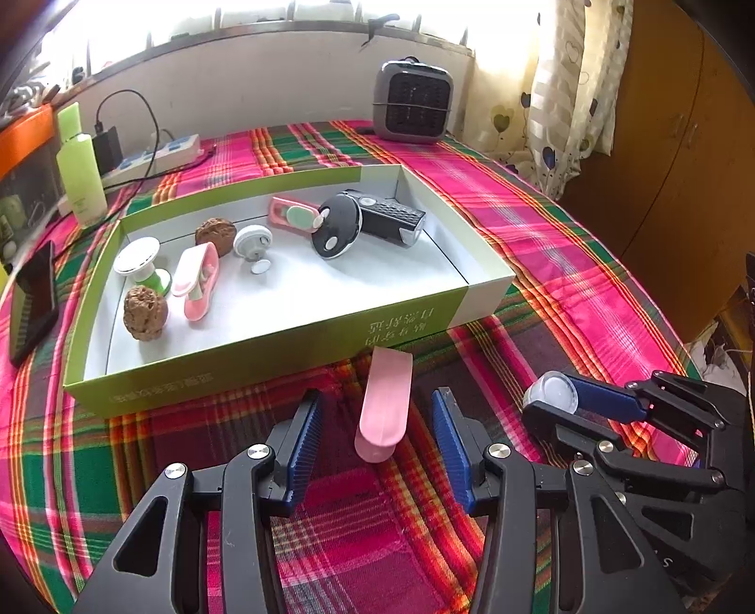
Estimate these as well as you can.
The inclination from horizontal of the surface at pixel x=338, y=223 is 48 degrees.
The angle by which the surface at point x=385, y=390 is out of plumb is 85 degrees.
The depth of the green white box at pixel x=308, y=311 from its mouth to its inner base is 3.5 centimeters.
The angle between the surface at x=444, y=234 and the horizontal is 89 degrees.
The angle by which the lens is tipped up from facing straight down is 42 degrees.
